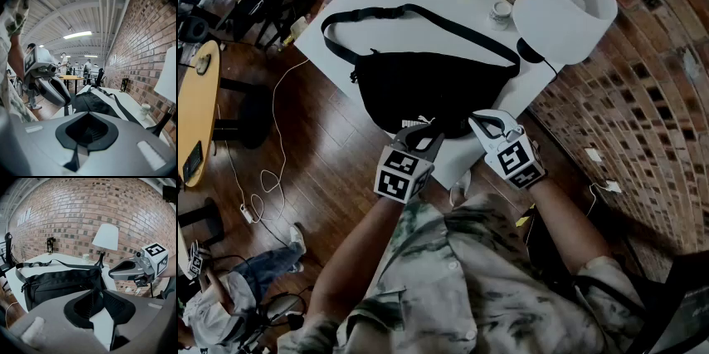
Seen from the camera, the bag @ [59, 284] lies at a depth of 18.5 cm.
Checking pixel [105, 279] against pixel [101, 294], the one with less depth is pixel [101, 294].
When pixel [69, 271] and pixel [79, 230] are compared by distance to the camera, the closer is pixel [69, 271].
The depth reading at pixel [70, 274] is 24.7 cm.
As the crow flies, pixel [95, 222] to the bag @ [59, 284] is 58.1 cm.
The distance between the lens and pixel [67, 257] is 58.0 cm.
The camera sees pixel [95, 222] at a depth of 42.0 cm.
